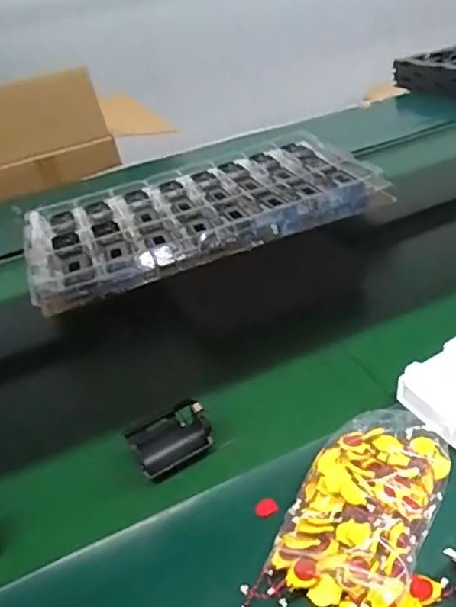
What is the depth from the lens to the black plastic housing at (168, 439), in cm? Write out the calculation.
Opposite edges: (137, 459), (208, 421)
Actual span parallel to the image plane ~ 7.5 cm
Span in the image = sqrt((208 - 137)**2 + (459 - 421)**2) = 81 px
Focal length ~ 570 px
Distance = focal length * actual span / span in the image = 570 * 7.5 / 81 = 52.8 cm
